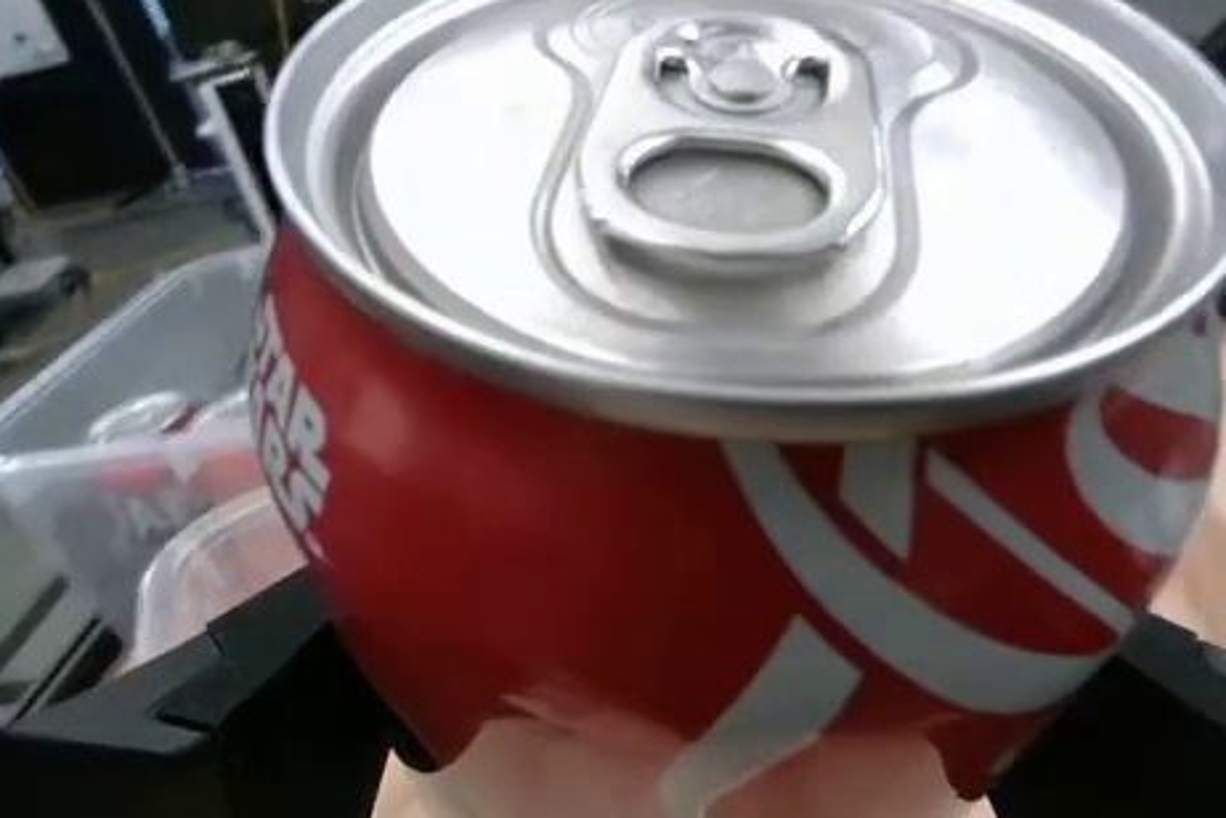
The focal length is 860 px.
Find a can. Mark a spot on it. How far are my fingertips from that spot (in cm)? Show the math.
Where the fingertips would meet: at (676, 569), depth ≈ 11.0 cm
Can: at (776, 211), depth ≈ 6.0 cm
Ahead = object depth - fingertip depth = 6.0 - 11.0 = -5.0 cm
Right of the fingertips ≈ 0.3 cm
Down from the fingertips ≈ -3.4 cm
Total distance = √(ahead² + right² + down²) = √((-5.0)² + 0.3² + (-3.4)²) = 6.1 cm
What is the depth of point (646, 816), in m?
0.068
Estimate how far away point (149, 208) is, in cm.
474.6
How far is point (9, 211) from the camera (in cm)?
420.0
